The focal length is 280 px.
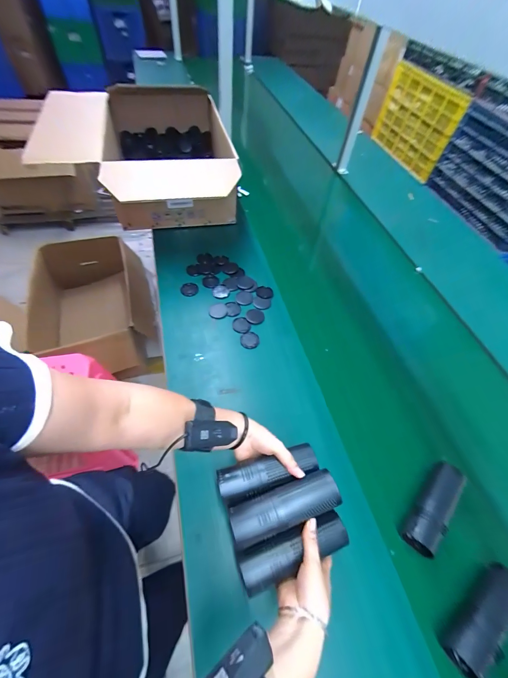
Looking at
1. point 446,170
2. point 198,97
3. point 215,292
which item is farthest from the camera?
point 446,170

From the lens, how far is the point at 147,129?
3.965ft

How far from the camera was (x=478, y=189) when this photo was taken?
59.06 inches

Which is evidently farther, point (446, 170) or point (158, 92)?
point (446, 170)

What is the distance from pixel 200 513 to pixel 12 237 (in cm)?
250.6

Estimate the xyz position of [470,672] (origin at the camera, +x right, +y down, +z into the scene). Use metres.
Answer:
(0.307, 0.477, 0.406)

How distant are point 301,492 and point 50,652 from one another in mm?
317

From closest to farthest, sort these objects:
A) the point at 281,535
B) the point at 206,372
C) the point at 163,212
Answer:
1. the point at 281,535
2. the point at 206,372
3. the point at 163,212

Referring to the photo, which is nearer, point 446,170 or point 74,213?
point 446,170

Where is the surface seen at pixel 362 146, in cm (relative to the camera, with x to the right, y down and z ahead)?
(57.4, -102.8, 153.2)

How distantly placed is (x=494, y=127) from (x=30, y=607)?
7.169 ft

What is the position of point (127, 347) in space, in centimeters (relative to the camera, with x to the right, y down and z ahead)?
(-55.1, 4.0, 121.1)

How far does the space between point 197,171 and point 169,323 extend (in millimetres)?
480

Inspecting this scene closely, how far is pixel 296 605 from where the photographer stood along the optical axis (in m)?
0.338

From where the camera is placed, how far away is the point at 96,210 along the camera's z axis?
2021mm

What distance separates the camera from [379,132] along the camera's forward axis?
220.1 centimetres

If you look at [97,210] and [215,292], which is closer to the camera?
[215,292]

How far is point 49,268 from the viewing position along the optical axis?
144.3 cm

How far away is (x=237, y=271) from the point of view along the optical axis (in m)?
0.871

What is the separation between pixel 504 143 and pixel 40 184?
2663mm

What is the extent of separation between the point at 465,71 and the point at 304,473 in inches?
87.70

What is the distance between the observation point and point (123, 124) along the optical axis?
3.922ft

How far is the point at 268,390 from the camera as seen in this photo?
2.146ft
